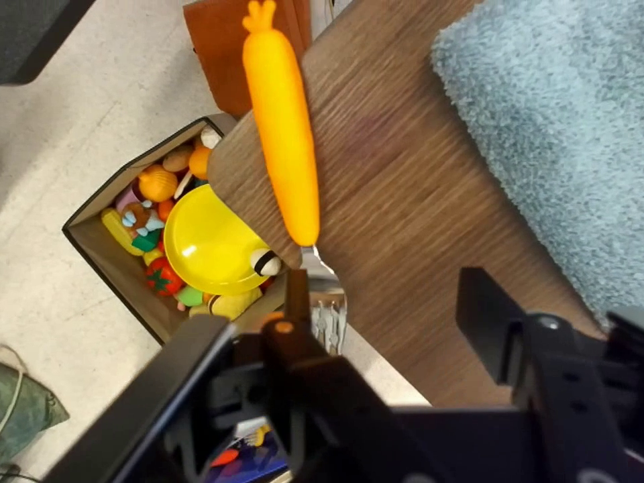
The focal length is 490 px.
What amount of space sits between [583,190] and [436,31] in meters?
0.08

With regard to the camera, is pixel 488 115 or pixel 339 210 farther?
pixel 339 210

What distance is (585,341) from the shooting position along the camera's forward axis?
0.410ft

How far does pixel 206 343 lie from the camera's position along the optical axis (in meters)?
0.11

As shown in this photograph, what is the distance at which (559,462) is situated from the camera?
2.99 inches

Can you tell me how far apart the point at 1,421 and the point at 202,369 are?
109.9cm

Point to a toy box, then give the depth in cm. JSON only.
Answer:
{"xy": [134, 284], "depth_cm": 74.3}

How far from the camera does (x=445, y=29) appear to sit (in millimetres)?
187

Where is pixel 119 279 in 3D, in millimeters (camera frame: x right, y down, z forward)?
(-301, 56, 721)

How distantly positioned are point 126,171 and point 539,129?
60.6 centimetres

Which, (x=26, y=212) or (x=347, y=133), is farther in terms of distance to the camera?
(x=26, y=212)

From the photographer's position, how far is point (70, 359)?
3.370 ft

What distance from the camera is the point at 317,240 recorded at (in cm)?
22.7

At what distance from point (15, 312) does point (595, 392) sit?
114.9cm

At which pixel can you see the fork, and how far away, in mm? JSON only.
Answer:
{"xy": [283, 137], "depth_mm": 199}

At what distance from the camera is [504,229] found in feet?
0.73

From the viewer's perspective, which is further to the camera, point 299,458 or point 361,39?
point 361,39

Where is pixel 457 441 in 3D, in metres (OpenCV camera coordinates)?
(0.024, 0.036, 0.089)

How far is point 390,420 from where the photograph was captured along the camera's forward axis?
0.09 metres

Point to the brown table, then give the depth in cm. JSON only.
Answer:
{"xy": [413, 202], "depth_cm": 22.0}
